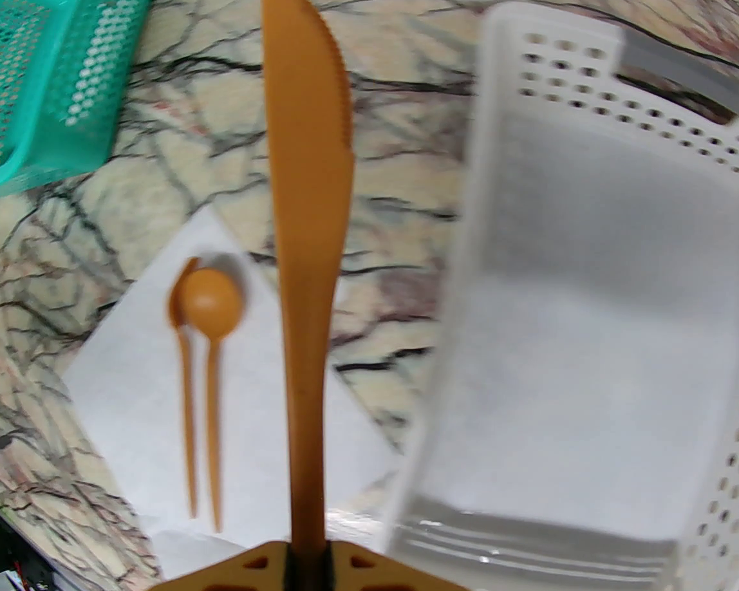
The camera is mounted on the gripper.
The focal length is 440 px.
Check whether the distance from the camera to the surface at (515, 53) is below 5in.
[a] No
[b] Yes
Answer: [a] No
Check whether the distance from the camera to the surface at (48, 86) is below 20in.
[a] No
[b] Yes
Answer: [b] Yes
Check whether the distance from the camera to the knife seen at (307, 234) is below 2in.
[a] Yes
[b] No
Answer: [b] No
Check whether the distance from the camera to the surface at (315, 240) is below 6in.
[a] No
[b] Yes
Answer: [b] Yes
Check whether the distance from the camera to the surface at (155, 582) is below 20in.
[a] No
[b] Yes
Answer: [b] Yes
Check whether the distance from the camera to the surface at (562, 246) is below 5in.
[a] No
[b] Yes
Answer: [a] No
